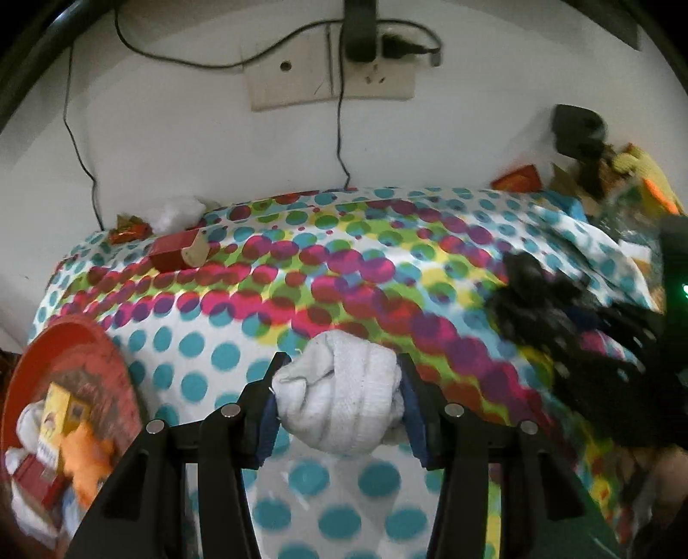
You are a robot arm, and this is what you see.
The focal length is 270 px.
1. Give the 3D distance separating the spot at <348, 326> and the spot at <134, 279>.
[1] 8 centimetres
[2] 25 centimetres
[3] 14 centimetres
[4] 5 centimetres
2
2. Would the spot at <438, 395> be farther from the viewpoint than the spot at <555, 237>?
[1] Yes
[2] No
2
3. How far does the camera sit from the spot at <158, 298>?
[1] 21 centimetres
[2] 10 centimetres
1
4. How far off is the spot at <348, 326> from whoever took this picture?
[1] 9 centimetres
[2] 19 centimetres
2
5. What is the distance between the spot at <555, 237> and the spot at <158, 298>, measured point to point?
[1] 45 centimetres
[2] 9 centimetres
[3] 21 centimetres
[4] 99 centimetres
1
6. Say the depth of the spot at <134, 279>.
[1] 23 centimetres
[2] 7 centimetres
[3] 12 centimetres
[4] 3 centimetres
1
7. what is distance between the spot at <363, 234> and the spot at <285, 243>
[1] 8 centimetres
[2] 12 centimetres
1
